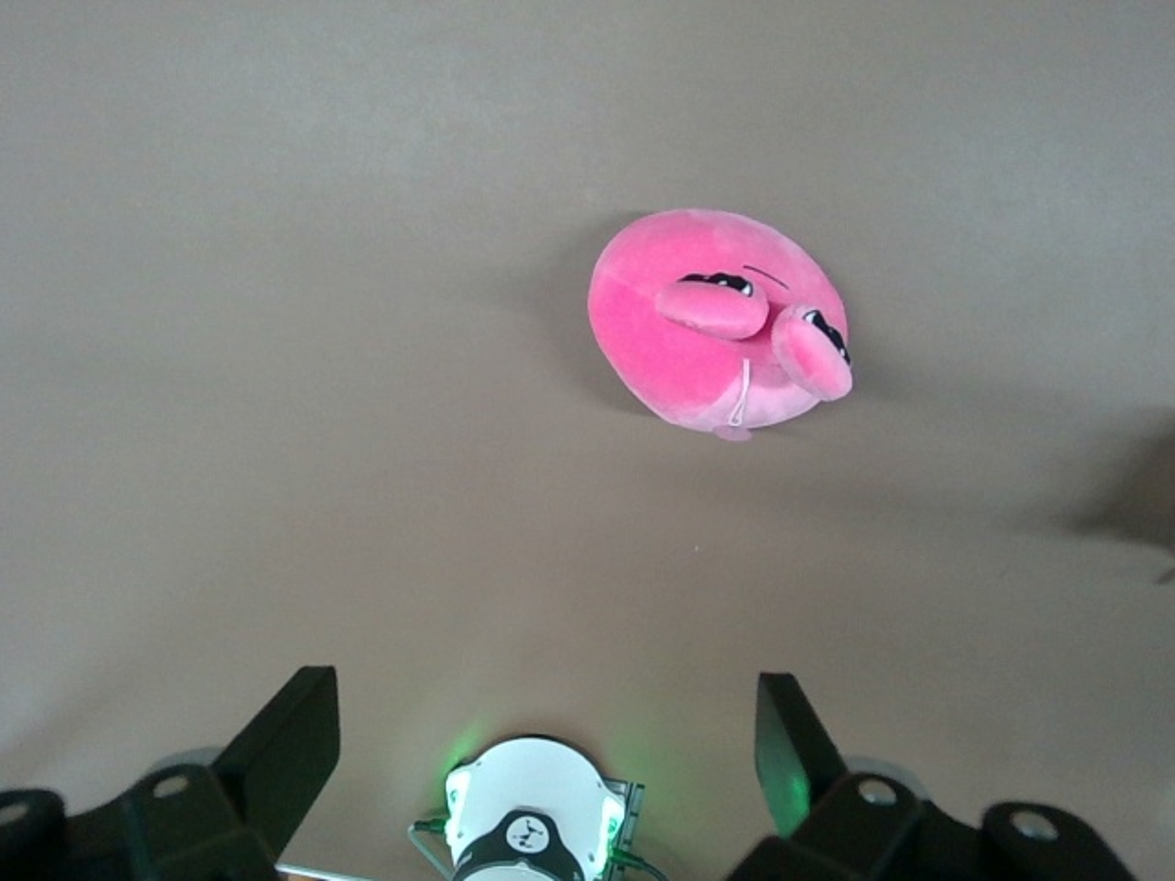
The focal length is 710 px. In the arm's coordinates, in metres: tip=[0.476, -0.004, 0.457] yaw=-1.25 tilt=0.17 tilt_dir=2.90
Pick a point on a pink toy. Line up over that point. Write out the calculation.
Pink toy: at (720, 322)
Where the gripper would land: (629, 399)
Error right in the picture ≈ 0.057 m
Error up in the picture ≈ 0.075 m
Picture right, in the arm's axes = (cos(yaw), sin(yaw)) = (cos(-1.25), sin(-1.25)) = (0.315, -0.949)
Picture up, in the arm's axes = (-sin(yaw), cos(yaw)) = (0.949, 0.315)
Move = error right * picture right + error up * picture up = 0.057 * (0.315, -0.949) + 0.075 * (0.949, 0.315) = (0.089, -0.030) m
Goal = tip + move = (0.476, -0.004) + (0.089, -0.030) = (0.565, -0.034) m
Distance to move = sqrt(0.089^2 + (-0.030)^2) = 0.094 m
Already lined up (within 0.02 m)? 0.094 >= 0.02, so no
